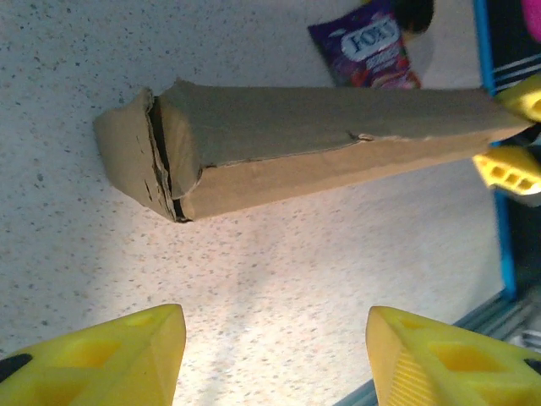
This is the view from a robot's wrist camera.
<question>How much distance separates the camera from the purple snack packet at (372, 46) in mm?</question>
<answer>396 mm</answer>
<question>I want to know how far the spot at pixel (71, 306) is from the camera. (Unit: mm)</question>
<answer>244 mm</answer>
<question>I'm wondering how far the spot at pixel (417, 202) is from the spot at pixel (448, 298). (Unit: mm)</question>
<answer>174 mm</answer>
